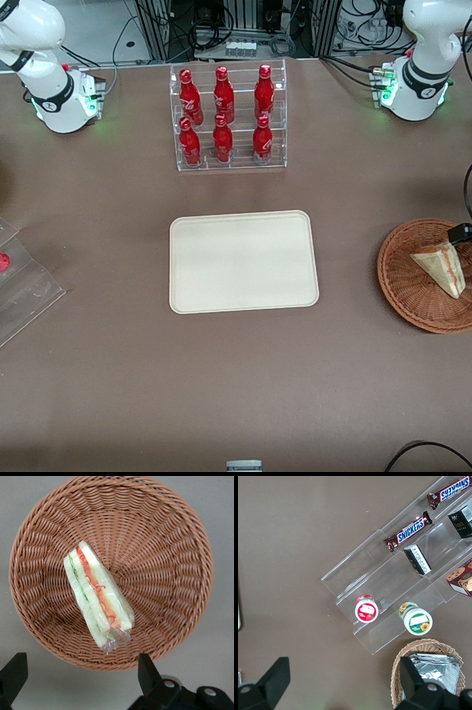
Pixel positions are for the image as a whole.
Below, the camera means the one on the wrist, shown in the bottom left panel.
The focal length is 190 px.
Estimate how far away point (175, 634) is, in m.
0.298
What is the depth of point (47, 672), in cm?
38.5
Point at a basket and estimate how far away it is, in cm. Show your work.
Location: (160, 549)
Endpoints: (9, 573), (212, 573)
Apparent size = 212 - 9 = 203 px
True size ≈ 28.7 cm
Depth = focal length * true size / apparent size = 190 * 28.7 / 203 = 26.9 cm
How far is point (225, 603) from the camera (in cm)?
33.4
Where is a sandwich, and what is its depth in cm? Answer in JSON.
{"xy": [97, 595], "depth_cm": 23.1}
